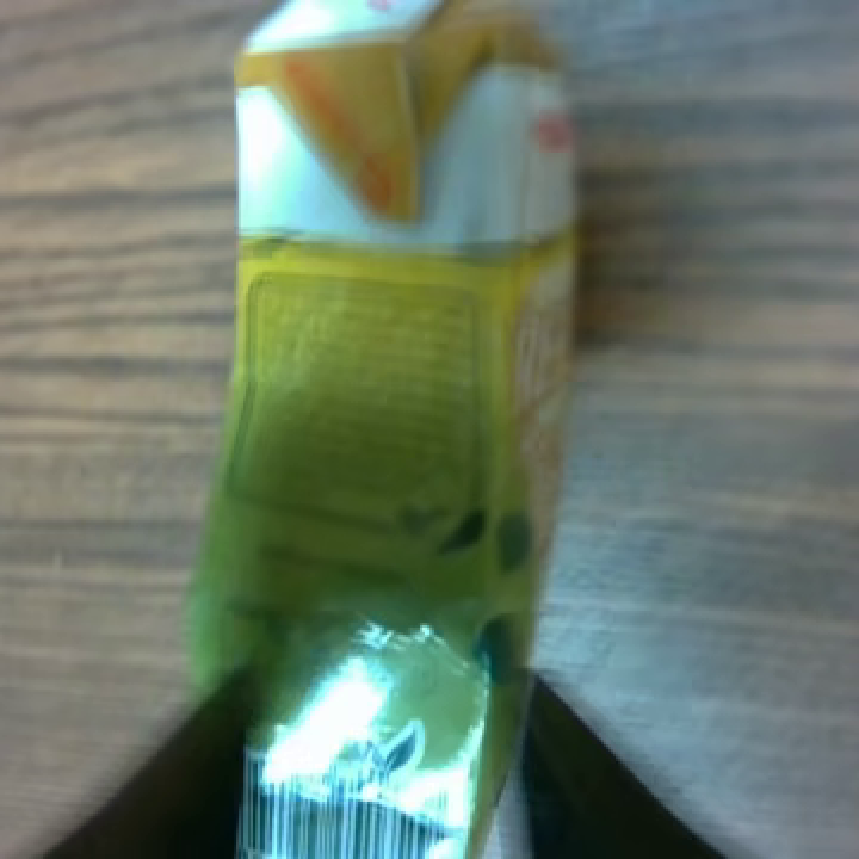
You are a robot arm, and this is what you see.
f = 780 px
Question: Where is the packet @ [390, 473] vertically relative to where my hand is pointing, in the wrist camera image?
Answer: Up by 31 mm

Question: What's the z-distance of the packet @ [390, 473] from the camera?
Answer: About 84 mm

